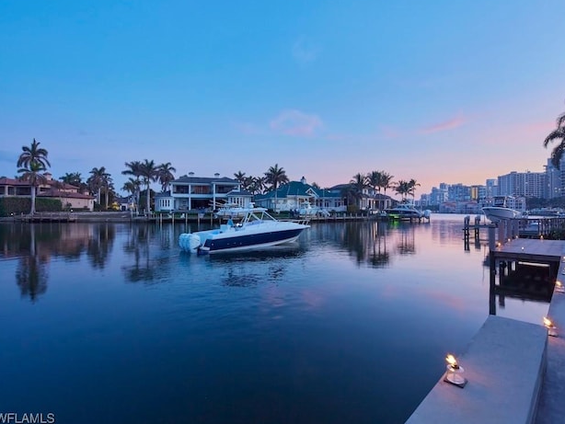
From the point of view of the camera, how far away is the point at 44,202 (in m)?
62.0

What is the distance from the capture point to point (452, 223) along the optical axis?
73.7 m

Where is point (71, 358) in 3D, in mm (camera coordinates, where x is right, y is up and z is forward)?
(-4863, -3372, 7753)

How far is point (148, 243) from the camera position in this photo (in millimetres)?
29852

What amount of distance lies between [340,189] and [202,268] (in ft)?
206

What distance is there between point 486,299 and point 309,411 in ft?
33.9

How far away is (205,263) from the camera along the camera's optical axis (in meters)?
20.3

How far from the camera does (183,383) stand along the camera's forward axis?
6.69 m

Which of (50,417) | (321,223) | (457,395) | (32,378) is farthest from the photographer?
(321,223)

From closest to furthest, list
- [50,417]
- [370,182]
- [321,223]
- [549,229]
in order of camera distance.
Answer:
[50,417]
[549,229]
[321,223]
[370,182]

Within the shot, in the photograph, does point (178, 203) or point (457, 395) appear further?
point (178, 203)

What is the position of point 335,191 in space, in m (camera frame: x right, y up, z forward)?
(12.30, 4.68, 78.81)

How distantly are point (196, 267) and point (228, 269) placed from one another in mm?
2030

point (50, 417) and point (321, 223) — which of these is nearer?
point (50, 417)

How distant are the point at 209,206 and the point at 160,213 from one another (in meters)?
9.34

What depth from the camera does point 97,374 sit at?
6.96m

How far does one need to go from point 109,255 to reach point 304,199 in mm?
49884

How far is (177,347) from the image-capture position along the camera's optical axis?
8438mm

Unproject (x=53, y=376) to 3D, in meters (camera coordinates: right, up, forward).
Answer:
(-4.68, -3.38, 6.90)

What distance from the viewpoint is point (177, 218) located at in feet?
185

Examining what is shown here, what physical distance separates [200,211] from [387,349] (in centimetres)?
5494

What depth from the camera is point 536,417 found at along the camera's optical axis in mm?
3890

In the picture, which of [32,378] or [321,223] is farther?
[321,223]
